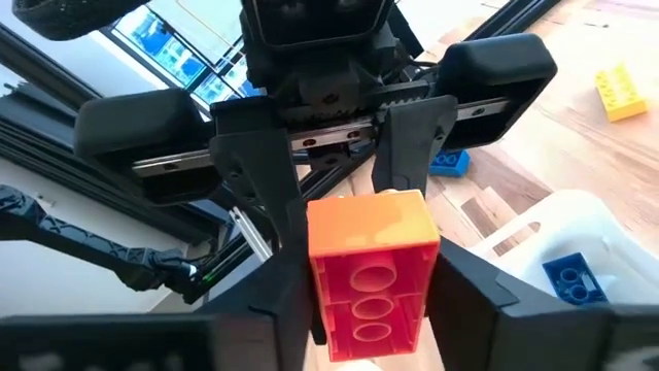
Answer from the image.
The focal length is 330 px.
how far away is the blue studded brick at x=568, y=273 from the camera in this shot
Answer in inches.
~11.2 inches
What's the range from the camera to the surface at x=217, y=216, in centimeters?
~276.1 centimeters
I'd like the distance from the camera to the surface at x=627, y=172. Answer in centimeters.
~32.3 centimeters
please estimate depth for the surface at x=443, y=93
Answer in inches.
~6.1 inches
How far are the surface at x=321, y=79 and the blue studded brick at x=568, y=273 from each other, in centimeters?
~28.7 centimeters
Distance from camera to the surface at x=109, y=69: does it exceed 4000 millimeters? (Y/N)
N
